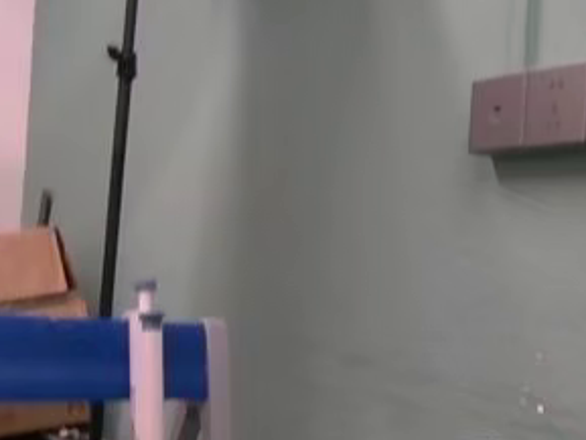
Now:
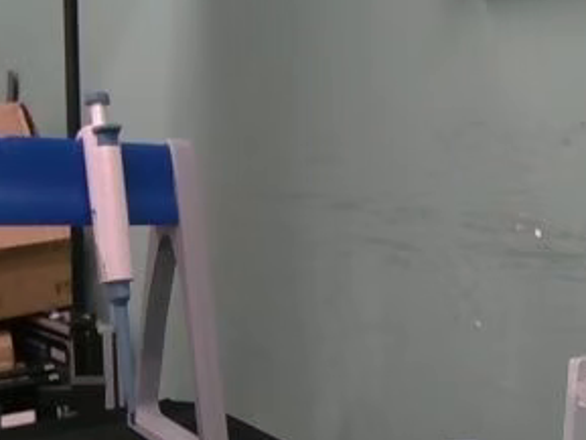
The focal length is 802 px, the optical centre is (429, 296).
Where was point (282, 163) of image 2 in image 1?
[301, 312]
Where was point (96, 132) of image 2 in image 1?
[142, 318]
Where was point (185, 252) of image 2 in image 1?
[211, 428]
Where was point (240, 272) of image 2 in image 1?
[251, 411]
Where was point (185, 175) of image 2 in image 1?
[218, 355]
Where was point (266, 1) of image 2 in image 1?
[297, 162]
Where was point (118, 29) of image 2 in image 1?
[154, 167]
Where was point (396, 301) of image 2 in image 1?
out of view
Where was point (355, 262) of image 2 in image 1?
[365, 415]
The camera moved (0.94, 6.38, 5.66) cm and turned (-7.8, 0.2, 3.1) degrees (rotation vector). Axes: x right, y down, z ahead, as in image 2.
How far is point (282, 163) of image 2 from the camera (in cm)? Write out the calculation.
Same point in image 1: (301, 312)
Lens distortion: small
Corrected for the turn = (301, 312) rotated by (7.8, -0.2, -3.1) degrees = (295, 209)
Parallax in y = 209 − 163 = 46 px
Pixels from centre = 209 − 296 = -87 px
Depth = (focal length × move down − pixels from centre × move ahead) / parallax = (802 × 6.38 − (-87) × 5.66) / 46 = (5116.76 − (-492.42)) / 46 = 5609.18 / 46 = 121.9 cm
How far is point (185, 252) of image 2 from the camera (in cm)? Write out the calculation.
Same point in image 1: (211, 428)
Lens distortion: small
Corrected for the turn = (211, 428) rotated by (7.8, -0.2, -3.1) degrees = (215, 329)
Parallax in y = 329 − 252 = 77 px
Pixels from centre = 329 − 296 = 33 px
Depth = (focal length × move down − pixels from centre × move ahead) / parallax = (802 × 6.38 − 33 × 5.66) / 77 = (5116.76 − 186.78) / 77 = 4929.98 / 77 = 64.0 cm
